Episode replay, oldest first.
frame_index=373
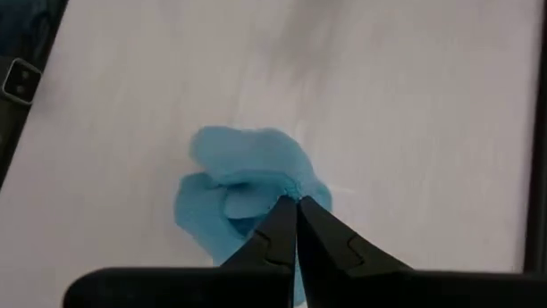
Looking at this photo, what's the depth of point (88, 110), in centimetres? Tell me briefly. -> Point (88, 110) sits 36.7 centimeters from the camera.
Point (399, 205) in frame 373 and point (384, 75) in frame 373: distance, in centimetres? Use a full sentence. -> The Euclidean distance from point (399, 205) in frame 373 to point (384, 75) in frame 373 measures 19.6 centimeters.
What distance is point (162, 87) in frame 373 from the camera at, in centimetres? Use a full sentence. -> Along the camera's viewing axis, point (162, 87) in frame 373 is 38.8 centimeters out.
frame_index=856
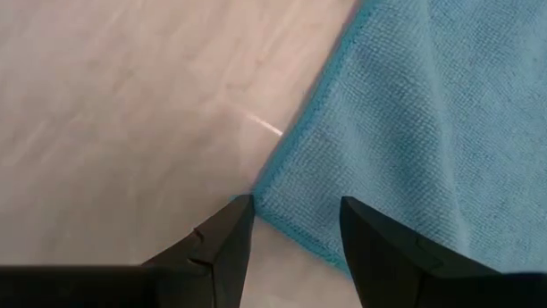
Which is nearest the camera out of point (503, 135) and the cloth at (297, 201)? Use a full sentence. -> In the depth comparison of point (503, 135) and the cloth at (297, 201), the closer one is the cloth at (297, 201).
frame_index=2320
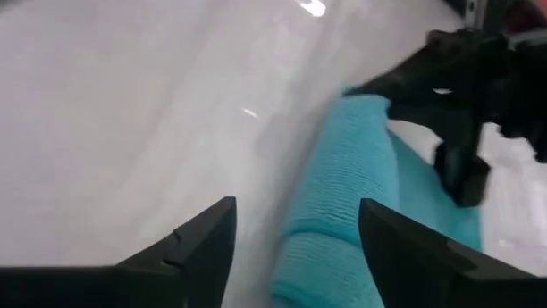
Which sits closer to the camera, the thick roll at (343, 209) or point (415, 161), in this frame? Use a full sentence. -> Of the thick roll at (343, 209) and point (415, 161), the one in front from the camera's view is the thick roll at (343, 209).
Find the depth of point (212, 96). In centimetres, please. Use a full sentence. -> From the viewpoint of this photo, point (212, 96) is 18.6 centimeters away.
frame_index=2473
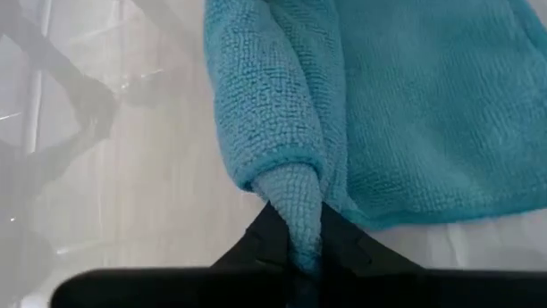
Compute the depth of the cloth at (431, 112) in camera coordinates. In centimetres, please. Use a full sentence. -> In this image, the depth of the cloth at (431, 112) is roughly 12.8 centimeters.
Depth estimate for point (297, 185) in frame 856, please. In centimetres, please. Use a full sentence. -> The picture puts point (297, 185) in frame 856 at a depth of 11.4 centimeters.
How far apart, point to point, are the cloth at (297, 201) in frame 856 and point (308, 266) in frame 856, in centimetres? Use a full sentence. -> Measured in 3D, the distance from the cloth at (297, 201) in frame 856 to point (308, 266) in frame 856 is 2.8 centimeters.
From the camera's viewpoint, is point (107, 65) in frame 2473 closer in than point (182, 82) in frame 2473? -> no
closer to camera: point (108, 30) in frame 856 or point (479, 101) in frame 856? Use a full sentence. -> Out of point (108, 30) in frame 856 and point (479, 101) in frame 856, closest to the camera is point (108, 30) in frame 856.
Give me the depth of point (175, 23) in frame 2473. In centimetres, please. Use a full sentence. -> Looking through the camera, point (175, 23) in frame 2473 is about 19.6 centimeters away.
